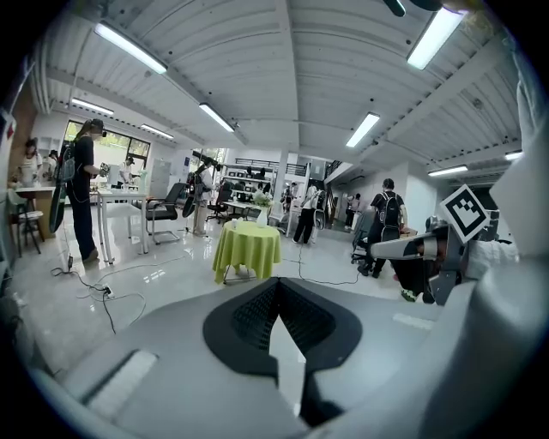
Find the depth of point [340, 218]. Roughly 513.2 cm.
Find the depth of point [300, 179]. Roughly 491.7 cm.
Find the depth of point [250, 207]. Roughly 336.0 cm.
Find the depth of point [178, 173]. Roughly 432.0 cm.
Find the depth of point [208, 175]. Roughly 223.4 cm.
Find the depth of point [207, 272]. Roughly 132.5 cm.
